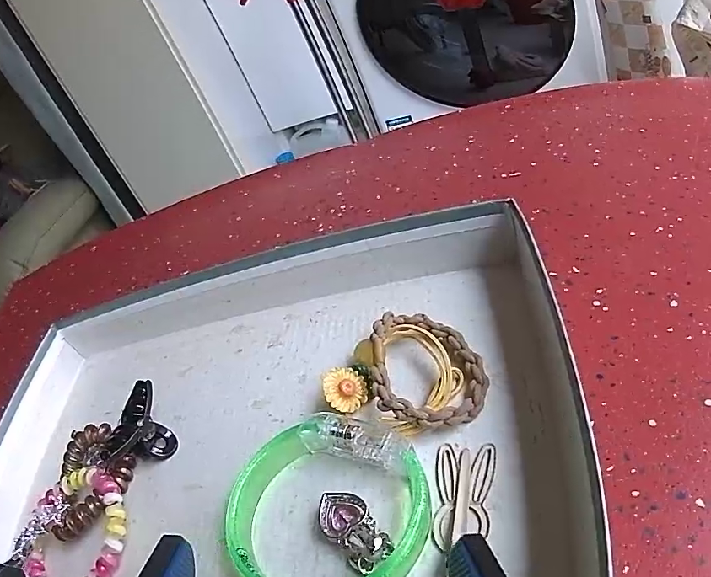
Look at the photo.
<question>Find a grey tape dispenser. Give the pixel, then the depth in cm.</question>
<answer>I don't see any grey tape dispenser in this image.</answer>
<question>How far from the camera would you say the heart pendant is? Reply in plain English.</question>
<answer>16.4 centimetres.</answer>
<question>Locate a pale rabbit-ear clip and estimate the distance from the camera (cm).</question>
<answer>[463, 498], 16.2 centimetres</answer>
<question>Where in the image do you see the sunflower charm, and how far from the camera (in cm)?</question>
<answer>[344, 388], 20.2 centimetres</answer>
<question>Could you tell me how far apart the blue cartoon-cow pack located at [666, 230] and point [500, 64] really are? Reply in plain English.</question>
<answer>I don't see any blue cartoon-cow pack in this image.</answer>
